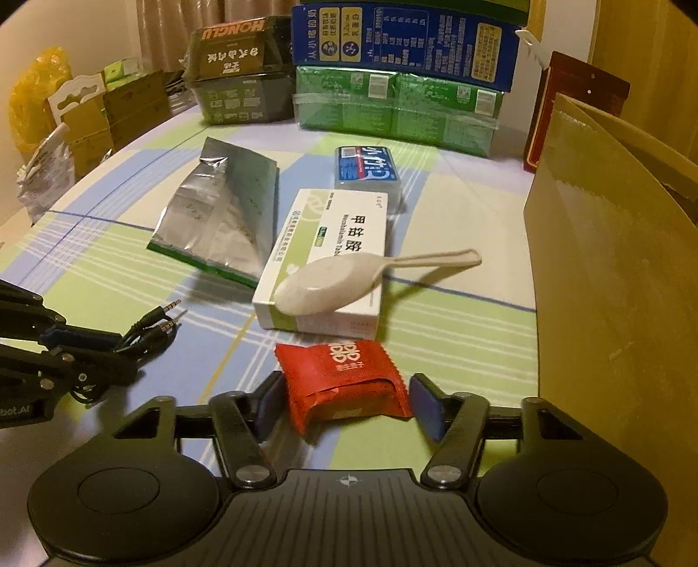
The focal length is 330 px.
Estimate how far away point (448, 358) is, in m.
0.180
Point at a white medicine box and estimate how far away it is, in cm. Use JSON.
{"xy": [331, 224], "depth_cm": 22.0}
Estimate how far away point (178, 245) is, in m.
0.182
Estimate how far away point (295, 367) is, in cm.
13.8
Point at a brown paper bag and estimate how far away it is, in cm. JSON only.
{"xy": [611, 271], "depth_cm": 10.2}
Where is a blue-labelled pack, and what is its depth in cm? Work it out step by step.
Pixel: (367, 170)
Endpoints: (334, 180), (400, 180)
Size in pixels = 400 - 334 = 66 px
Actual size: about 5.4 cm
Depth = focal length * actual size / size in pixels = 330 * 5.4 / 66 = 27.0 cm
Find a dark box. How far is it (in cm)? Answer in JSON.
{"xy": [236, 83], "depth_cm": 37.3}
